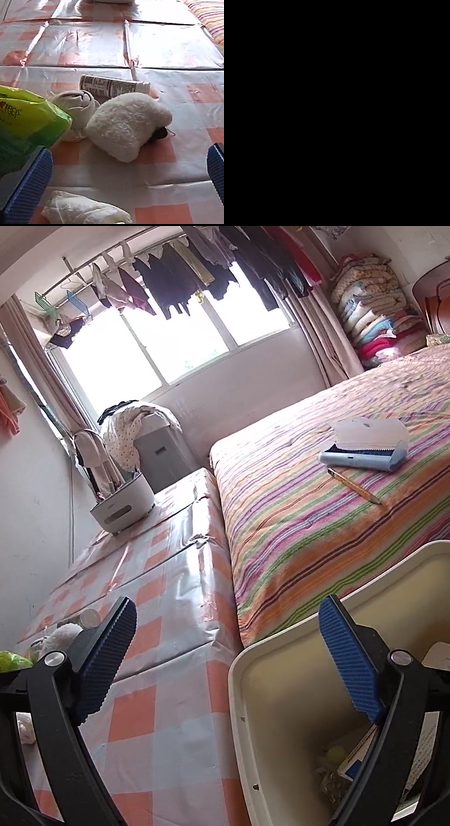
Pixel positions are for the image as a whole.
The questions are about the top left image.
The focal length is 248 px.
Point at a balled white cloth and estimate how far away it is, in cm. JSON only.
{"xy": [76, 106], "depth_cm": 29.4}
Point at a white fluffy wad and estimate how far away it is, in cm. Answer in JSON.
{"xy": [126, 124], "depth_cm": 26.3}
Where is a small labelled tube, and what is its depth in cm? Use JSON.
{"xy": [114, 86], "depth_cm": 35.6}
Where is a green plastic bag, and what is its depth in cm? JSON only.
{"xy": [5, 126], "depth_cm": 23.6}
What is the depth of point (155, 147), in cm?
29.3
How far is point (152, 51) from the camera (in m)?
0.52
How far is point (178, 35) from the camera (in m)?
0.60
